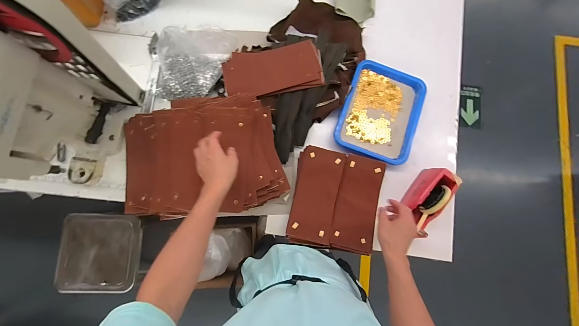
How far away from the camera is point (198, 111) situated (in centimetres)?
64.7

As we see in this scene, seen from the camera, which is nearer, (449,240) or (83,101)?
(83,101)

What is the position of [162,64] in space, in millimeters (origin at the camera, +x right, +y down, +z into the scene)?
(-367, -283, 709)

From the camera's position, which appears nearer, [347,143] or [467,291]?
[347,143]

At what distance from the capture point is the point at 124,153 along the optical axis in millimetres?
716

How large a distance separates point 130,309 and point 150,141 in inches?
18.73

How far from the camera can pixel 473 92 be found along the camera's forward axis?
1467mm

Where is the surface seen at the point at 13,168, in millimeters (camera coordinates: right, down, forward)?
(-503, 9, 449)

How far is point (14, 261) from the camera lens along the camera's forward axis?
132.7cm

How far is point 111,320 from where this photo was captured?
280mm

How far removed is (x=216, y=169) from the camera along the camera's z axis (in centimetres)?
52.6

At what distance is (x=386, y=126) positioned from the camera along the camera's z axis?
0.731 m

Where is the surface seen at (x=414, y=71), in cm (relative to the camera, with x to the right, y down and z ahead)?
(42.9, -31.5, 84.3)

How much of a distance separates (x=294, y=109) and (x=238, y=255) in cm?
83.6

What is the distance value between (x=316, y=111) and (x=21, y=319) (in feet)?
5.853

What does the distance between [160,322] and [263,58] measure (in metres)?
0.622

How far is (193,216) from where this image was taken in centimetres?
46.7

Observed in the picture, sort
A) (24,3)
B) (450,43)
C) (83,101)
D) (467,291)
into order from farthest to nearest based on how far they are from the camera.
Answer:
(467,291), (450,43), (83,101), (24,3)

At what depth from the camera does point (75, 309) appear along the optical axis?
134.0 centimetres

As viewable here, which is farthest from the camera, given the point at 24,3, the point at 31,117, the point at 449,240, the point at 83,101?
the point at 449,240

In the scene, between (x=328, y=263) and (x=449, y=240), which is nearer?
(x=328, y=263)

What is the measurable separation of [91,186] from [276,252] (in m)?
0.561

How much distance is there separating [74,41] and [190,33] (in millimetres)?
235
